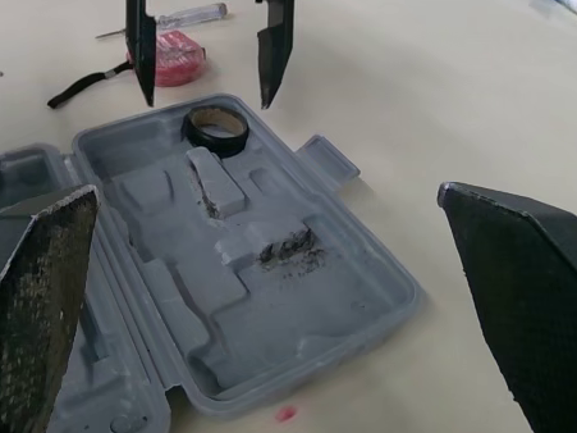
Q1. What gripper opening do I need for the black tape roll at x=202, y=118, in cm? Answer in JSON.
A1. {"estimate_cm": 4.3}

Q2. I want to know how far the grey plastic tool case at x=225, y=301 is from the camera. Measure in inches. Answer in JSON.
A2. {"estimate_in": 9.3}

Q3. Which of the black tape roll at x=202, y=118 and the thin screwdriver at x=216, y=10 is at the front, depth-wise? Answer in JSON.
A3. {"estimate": "black tape roll"}

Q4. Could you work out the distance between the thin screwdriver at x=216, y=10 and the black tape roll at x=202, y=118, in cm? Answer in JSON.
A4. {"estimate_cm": 18.4}

